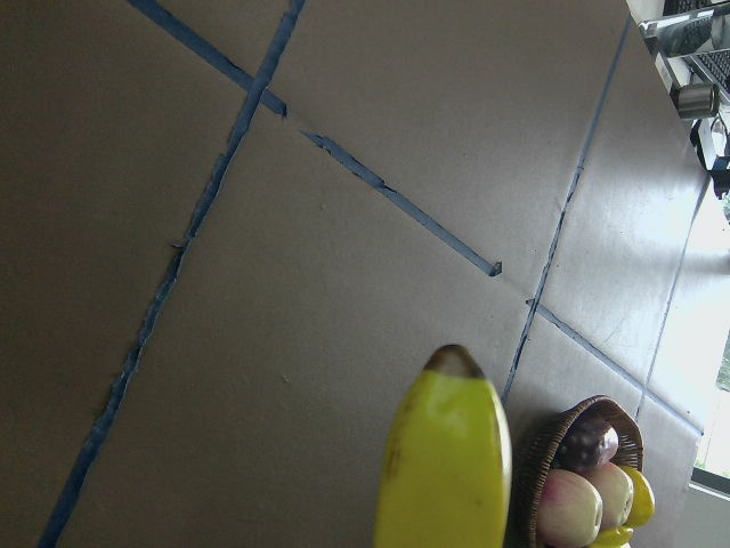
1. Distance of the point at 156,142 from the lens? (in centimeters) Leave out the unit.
29.8
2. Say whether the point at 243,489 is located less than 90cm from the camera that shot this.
yes
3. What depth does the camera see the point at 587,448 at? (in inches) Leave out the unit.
23.7
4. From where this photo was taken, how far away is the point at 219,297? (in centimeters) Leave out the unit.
33.5
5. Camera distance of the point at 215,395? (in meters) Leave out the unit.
0.341
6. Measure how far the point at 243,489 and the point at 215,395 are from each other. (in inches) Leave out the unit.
2.9
